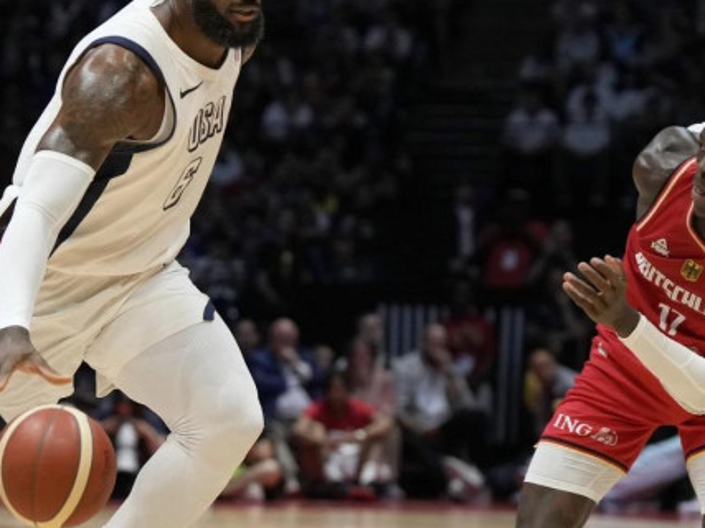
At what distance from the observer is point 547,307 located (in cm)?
1706

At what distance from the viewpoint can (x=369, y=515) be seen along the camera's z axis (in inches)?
565

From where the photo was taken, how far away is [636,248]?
5.96m

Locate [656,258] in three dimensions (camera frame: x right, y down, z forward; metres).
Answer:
(0.86, -0.02, 5.88)

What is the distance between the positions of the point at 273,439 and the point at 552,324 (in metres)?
2.65

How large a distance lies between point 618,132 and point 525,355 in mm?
2464

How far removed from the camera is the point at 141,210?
536 cm

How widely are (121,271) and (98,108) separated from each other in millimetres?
501

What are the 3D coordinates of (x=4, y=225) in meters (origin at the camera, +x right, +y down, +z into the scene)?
(-0.91, -0.10, 5.38)

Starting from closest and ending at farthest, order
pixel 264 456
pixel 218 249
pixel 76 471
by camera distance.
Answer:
pixel 76 471 < pixel 264 456 < pixel 218 249

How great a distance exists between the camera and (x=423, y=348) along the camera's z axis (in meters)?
16.6

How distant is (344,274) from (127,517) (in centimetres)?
1307

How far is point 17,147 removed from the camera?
20.8m

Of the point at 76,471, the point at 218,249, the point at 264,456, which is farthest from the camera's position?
the point at 218,249

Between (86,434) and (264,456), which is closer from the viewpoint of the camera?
(86,434)

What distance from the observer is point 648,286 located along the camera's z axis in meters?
5.92

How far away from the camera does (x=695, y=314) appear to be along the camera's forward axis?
19.1ft

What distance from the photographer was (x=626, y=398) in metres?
5.92

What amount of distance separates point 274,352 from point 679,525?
3.89 m

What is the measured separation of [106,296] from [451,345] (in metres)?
11.8

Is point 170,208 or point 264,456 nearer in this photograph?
point 170,208

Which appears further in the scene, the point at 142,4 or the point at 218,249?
the point at 218,249

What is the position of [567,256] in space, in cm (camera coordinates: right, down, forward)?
(178, -6, 1713)
